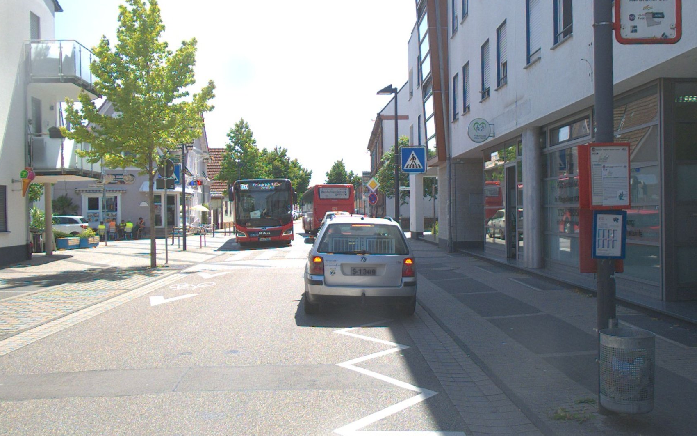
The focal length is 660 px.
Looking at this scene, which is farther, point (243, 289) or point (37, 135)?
point (37, 135)

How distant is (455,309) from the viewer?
413 inches

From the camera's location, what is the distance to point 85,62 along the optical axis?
23.3 m

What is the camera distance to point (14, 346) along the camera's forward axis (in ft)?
27.5

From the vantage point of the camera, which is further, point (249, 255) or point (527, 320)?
point (249, 255)

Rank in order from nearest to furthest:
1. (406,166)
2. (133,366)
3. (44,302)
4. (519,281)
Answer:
(133,366), (44,302), (519,281), (406,166)

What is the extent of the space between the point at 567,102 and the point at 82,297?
994 centimetres

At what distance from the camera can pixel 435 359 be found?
708 centimetres

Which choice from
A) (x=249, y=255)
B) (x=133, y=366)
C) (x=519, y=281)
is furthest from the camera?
(x=249, y=255)

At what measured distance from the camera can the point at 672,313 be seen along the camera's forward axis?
859 cm

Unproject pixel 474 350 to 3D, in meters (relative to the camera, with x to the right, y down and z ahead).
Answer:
(1.41, 1.42, 7.42)

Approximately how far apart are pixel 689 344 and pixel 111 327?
745cm

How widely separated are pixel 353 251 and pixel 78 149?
15968mm

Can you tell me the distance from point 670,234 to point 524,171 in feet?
19.2

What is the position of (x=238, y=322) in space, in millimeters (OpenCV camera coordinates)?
(-1549, 1400, 9330)

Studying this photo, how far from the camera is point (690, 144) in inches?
469

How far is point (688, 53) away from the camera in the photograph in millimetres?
7953

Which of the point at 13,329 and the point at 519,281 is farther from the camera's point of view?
the point at 519,281

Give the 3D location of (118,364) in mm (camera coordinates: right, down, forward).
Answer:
(-2424, 1468, 7034)

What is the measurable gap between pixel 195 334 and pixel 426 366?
3.34 metres

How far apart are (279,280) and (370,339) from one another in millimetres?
7330

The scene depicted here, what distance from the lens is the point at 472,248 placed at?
73.6ft

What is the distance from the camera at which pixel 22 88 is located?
72.2ft
